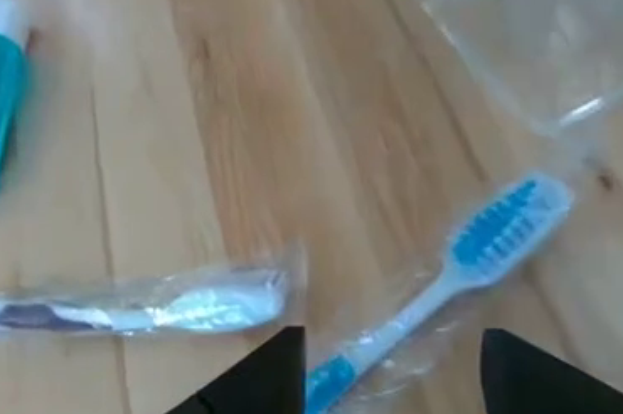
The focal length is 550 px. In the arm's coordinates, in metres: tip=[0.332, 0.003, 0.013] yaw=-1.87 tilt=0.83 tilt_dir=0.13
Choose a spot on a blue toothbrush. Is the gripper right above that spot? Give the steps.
Blue toothbrush: at (452, 280)
Spot straight below the gripper: (432, 370)
Error right in the image ≈ 0.007 m
Error up in the image ≈ 0.020 m
Image right, in the arm's axes = (cos(yaw), sin(yaw)) = (cos(-1.87), sin(-1.87)) = (-0.295, -0.956)
Image up, in the arm's axes = (-sin(yaw), cos(yaw)) = (0.956, -0.295)
Move = error right × image right + error up × image up = 0.007 × (-0.295, -0.956) + 0.020 × (0.956, -0.295) = (0.017, -0.013) m
Target = tip + move = (0.332, 0.003) + (0.017, -0.013) = (0.349, -0.010) m
Distance to move = √(0.017² + (-0.013)²) = 0.021 m
Lined up (within 0.02 m)? 0.021 ≥ 0.02, so no
